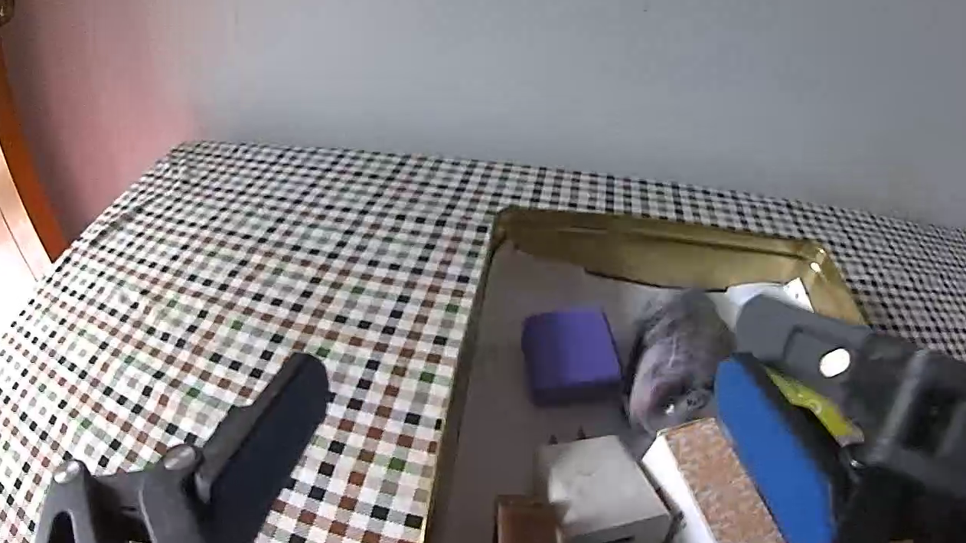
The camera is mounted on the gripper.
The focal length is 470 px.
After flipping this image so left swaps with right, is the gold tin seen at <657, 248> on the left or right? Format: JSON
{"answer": "left"}
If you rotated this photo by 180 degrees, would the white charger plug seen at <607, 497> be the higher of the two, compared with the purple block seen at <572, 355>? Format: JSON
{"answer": "yes"}
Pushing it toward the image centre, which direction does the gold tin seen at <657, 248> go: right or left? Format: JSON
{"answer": "left"}
